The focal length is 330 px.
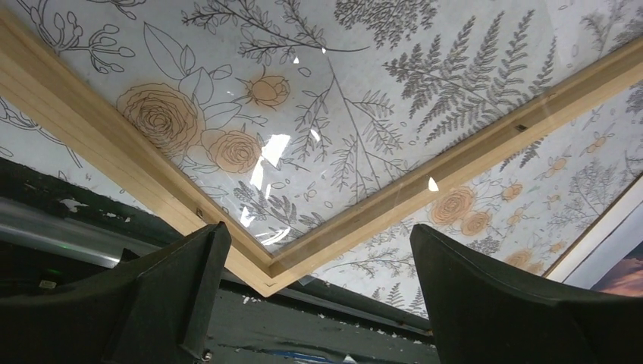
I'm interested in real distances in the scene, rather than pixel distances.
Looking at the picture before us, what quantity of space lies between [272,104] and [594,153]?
276 millimetres

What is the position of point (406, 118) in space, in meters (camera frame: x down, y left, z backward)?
(-0.041, -0.051, -0.199)

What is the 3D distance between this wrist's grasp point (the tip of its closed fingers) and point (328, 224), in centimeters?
8.1

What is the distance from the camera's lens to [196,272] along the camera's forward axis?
11.2cm

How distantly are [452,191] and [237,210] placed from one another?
160mm

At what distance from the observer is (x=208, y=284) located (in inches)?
4.89

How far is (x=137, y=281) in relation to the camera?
3.08 inches

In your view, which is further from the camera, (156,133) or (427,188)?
(427,188)

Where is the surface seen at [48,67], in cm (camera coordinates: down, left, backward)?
(-4.7, 11.0, -12.9)

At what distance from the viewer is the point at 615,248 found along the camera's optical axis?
0.39 metres

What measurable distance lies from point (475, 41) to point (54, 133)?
0.697ft

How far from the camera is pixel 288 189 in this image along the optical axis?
20.6 cm

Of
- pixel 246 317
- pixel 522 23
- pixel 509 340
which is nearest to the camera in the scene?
pixel 509 340

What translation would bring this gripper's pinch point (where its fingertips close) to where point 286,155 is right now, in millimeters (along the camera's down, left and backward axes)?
(-36, 19, -42)

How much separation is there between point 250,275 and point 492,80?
0.658 feet

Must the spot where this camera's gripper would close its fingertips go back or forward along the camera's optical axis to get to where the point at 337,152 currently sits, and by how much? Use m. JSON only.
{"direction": "forward", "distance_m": 0.050}

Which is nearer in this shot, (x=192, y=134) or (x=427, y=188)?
(x=192, y=134)

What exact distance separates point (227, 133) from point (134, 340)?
0.382 ft

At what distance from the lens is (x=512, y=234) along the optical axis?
1.018 feet

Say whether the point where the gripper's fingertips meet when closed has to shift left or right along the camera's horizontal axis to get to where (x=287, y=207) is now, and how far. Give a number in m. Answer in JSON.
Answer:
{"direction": "left", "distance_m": 0.021}

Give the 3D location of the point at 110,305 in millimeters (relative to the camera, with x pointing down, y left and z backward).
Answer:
(25, 44, -67)

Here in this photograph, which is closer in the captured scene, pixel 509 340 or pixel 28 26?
pixel 509 340

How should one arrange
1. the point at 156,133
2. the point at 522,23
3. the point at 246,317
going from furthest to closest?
the point at 246,317 > the point at 522,23 > the point at 156,133

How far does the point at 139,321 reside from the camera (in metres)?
0.08

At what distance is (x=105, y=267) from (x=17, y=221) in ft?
0.17

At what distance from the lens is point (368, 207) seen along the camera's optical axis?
0.739 feet

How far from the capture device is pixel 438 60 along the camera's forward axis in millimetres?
182
